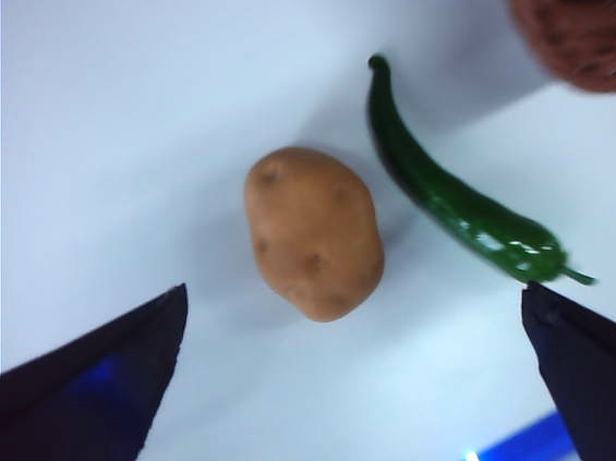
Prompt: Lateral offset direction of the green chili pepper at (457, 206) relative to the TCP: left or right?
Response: The green chili pepper at (457, 206)? right.

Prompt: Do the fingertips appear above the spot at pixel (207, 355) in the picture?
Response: Yes.

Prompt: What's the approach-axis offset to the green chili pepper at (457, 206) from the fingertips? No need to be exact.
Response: Approx. 122 mm.

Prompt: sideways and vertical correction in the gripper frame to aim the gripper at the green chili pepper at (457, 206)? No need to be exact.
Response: You'd move 51 mm to the right and 20 mm down.

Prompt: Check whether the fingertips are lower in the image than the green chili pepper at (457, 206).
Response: Yes.

